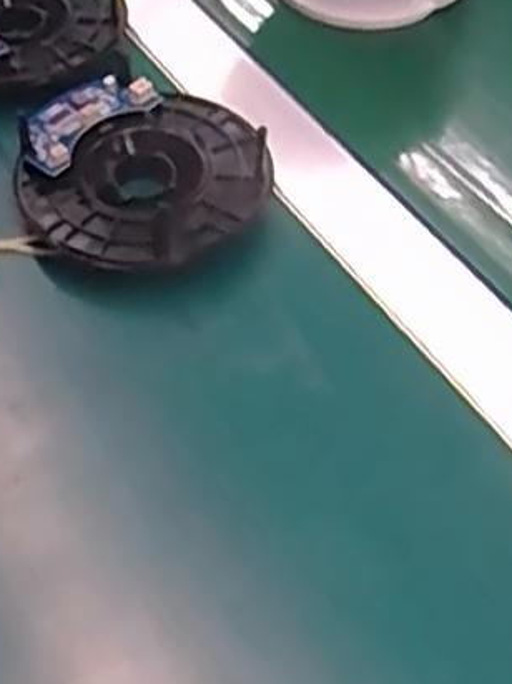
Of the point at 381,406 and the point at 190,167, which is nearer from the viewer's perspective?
the point at 381,406

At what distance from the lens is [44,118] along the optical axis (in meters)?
0.431

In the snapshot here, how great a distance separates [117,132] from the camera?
1.453 ft

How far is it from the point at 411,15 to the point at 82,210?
0.225m

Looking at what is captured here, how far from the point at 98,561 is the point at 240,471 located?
56mm

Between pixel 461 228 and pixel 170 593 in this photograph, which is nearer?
pixel 170 593

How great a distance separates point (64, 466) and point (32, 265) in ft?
0.301

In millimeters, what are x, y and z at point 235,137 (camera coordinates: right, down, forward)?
(-9, -86, 449)

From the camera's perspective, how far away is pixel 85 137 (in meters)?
0.438

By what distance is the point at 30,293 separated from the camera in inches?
16.05

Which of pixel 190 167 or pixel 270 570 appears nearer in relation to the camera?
pixel 270 570

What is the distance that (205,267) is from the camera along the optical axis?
0.406 meters

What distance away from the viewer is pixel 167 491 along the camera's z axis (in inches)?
14.46

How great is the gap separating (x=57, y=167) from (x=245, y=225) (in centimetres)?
7.8

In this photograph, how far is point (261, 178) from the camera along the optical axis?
0.424 metres

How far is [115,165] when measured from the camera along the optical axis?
1.440 ft

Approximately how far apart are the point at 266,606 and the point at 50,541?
7.3 cm

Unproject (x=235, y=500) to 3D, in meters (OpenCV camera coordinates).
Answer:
(-0.007, 0.053, 0.369)

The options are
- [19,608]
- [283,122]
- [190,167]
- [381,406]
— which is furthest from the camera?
[283,122]

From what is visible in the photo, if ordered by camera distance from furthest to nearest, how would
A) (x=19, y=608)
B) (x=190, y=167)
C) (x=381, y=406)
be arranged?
(x=190, y=167), (x=381, y=406), (x=19, y=608)

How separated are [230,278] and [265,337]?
0.027m

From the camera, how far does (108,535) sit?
0.358 metres

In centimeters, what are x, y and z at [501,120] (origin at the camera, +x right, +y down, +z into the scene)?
(22.9, -20.7, 100.5)
